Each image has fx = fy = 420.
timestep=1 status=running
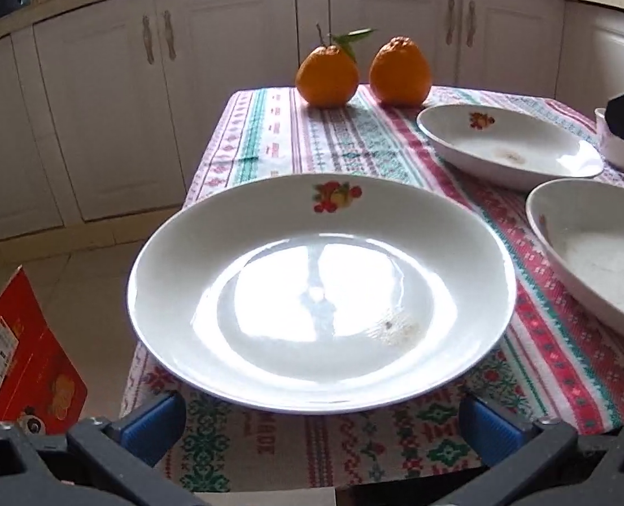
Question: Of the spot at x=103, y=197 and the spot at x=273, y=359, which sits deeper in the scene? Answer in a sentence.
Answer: The spot at x=103, y=197 is deeper.

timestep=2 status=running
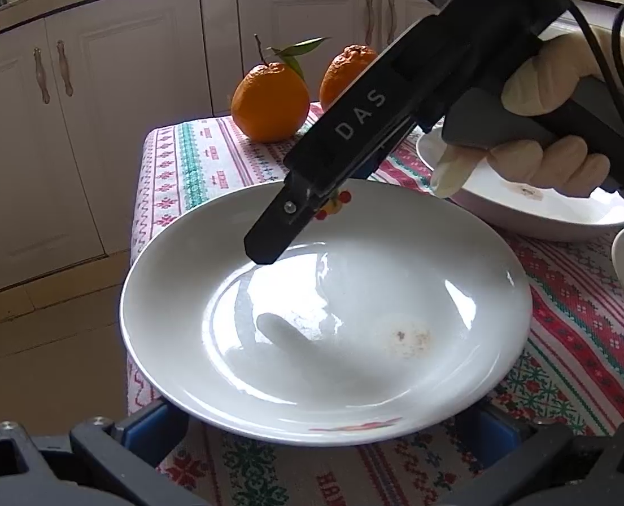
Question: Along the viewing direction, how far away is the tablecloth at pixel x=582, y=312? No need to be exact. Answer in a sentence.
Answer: I'd say 20cm.

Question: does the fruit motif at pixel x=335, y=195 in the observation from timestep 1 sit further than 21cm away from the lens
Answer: yep

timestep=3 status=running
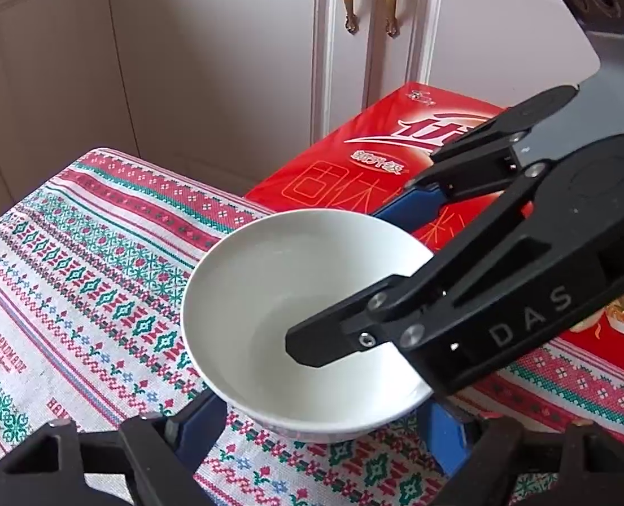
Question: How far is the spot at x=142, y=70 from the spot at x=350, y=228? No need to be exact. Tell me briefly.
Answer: roughly 89cm

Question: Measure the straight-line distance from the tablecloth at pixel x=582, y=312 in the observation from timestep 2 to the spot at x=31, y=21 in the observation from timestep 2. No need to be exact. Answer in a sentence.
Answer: My estimate is 110cm.

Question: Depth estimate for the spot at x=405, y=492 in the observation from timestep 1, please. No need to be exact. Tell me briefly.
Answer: Depth: 13cm.

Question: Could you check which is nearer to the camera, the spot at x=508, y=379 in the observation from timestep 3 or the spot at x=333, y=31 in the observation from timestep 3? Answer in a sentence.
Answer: The spot at x=508, y=379 in the observation from timestep 3 is nearer.

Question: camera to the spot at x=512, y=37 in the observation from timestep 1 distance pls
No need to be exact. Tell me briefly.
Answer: Estimated at 106cm.

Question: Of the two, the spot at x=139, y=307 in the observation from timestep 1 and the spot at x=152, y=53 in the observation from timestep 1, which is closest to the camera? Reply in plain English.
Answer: Should be the spot at x=139, y=307 in the observation from timestep 1.

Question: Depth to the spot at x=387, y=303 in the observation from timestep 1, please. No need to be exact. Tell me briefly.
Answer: Maybe 21cm.

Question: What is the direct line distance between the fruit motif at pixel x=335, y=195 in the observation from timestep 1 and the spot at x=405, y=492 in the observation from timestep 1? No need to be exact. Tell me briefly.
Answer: Close to 18cm.

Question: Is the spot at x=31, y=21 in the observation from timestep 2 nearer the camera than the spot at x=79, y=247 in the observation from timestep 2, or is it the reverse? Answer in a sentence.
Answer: Pretty sure it's the spot at x=31, y=21 in the observation from timestep 2.

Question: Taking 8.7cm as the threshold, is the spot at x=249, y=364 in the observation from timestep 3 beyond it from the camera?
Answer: yep

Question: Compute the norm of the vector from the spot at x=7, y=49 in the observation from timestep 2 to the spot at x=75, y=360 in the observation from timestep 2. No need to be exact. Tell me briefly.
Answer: Somewhere around 79cm.

